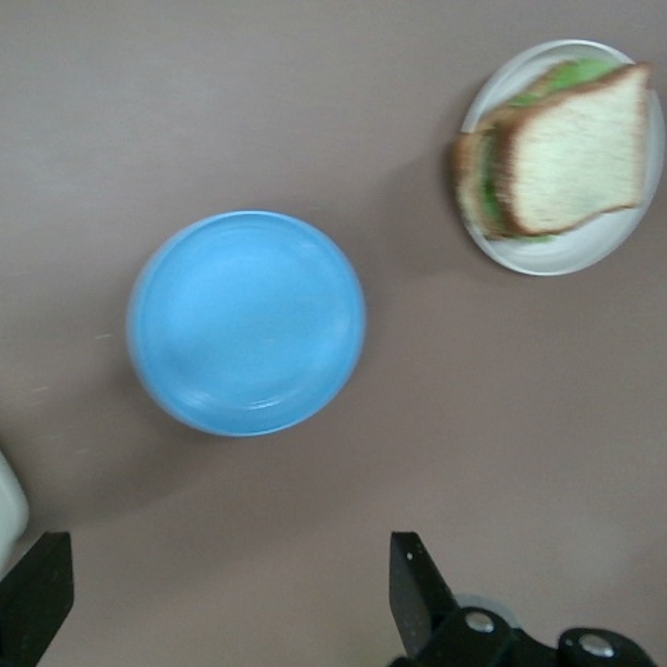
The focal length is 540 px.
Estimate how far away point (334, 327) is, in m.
0.495
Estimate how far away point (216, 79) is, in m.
0.429
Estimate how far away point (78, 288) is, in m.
0.453
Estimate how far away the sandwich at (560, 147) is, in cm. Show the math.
True span ~ 14.9 cm
Edge pixels: (453, 151), (645, 145)
Span in pixels = sqrt((645 - 453)**2 + (151 - 145)**2) = 192 px
Distance = focal length * true span / span in pixels = 540 * 14.9 / 192 = 41.9 cm
